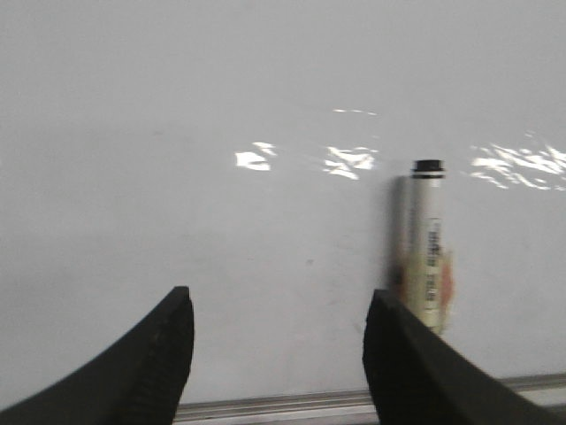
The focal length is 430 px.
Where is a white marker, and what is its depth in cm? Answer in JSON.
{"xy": [423, 282], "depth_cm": 22.5}
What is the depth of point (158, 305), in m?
0.098
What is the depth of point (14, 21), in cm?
20.7
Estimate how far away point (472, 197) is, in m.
0.238
